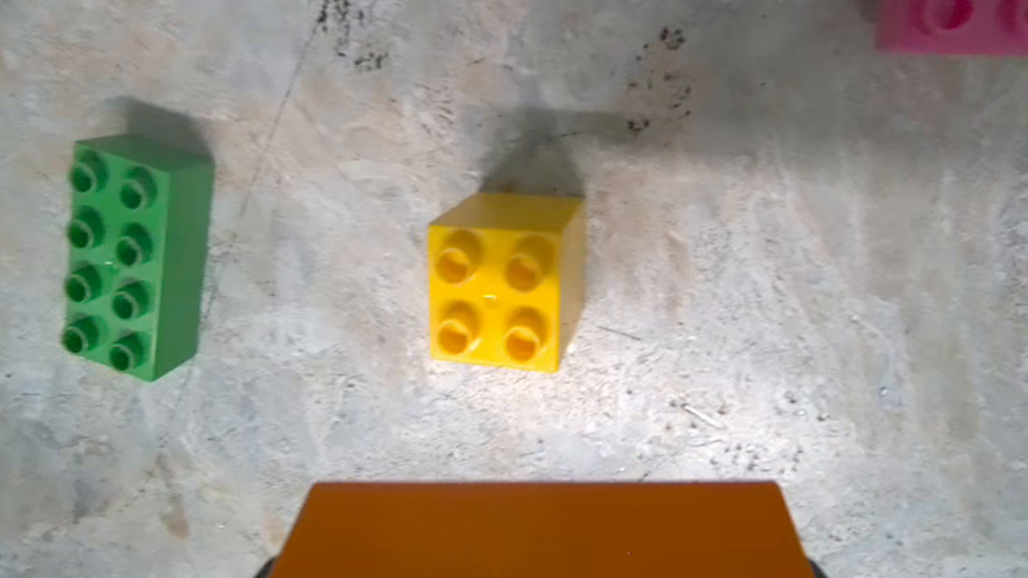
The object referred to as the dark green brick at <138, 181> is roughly 66 mm long.
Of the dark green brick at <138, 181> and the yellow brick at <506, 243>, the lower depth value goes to the yellow brick.
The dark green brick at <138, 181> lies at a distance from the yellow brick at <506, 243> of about 111 mm.
